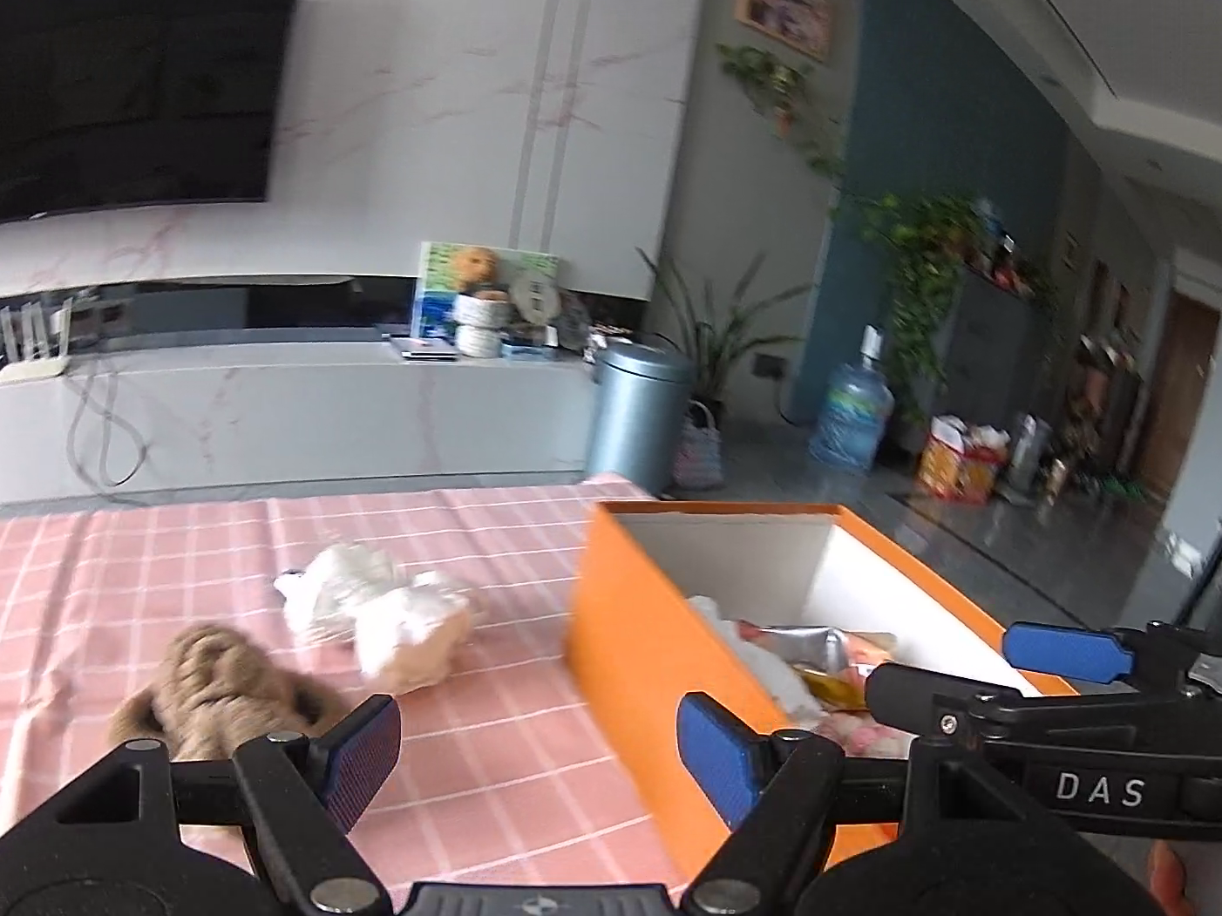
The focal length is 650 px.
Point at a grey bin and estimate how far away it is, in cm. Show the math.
Position in the image: (644, 384)
Edges: (597, 406), (682, 426)
Size in the image = √((682 − 597)² + (426 − 406)²) = 87 px
Actual size ≈ 22.7 cm
Depth = focal length × actual size / size in the image = 650 × 22.7 / 87 = 169.6 cm
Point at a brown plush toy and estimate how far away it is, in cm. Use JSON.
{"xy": [218, 695], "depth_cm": 28.0}
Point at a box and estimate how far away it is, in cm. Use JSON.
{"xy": [779, 565], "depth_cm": 45.8}
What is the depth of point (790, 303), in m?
2.205
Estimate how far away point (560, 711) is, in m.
0.385
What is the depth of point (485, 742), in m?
0.353
